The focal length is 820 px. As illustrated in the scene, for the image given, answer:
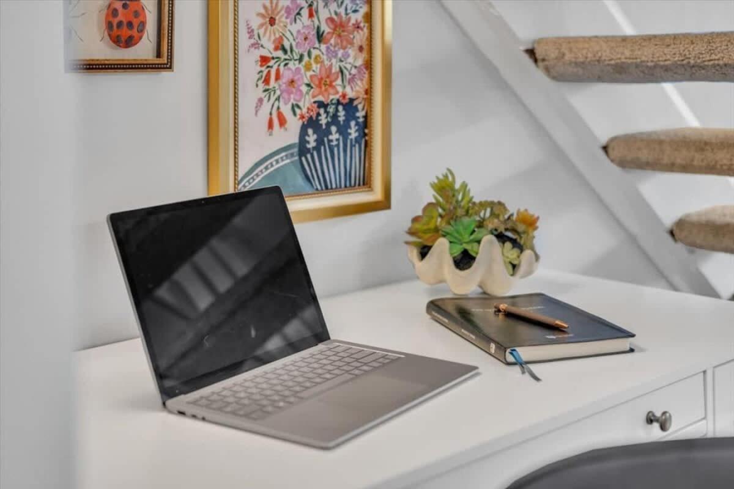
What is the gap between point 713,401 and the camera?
115 centimetres

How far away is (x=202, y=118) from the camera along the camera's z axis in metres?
1.29

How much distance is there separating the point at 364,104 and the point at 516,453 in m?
0.78

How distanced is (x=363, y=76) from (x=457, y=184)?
0.34 metres

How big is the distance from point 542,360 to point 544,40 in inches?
29.2

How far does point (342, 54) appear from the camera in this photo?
1.46 metres

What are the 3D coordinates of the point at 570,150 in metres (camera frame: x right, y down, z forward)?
(0.46, -0.21, 1.87)

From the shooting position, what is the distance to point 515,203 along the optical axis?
1820mm

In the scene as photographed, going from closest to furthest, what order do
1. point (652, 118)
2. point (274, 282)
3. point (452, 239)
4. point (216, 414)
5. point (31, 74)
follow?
1. point (31, 74)
2. point (216, 414)
3. point (274, 282)
4. point (452, 239)
5. point (652, 118)

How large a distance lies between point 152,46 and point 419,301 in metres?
0.61

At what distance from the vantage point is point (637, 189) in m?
1.77

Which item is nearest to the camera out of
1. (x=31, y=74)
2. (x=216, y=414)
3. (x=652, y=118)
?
(x=31, y=74)

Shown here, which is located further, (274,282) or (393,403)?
(274,282)

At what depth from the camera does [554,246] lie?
193 cm

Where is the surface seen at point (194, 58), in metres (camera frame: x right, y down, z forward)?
(-0.26, -0.28, 1.26)

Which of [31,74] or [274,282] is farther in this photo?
[274,282]

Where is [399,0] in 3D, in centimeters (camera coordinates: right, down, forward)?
(6, -46, 154)

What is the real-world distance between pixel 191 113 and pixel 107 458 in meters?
0.62

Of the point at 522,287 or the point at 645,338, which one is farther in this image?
the point at 522,287

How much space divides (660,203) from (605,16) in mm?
417

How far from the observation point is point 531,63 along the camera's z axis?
1.64m

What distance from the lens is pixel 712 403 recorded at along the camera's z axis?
1152mm

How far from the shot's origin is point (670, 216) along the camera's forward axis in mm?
1799
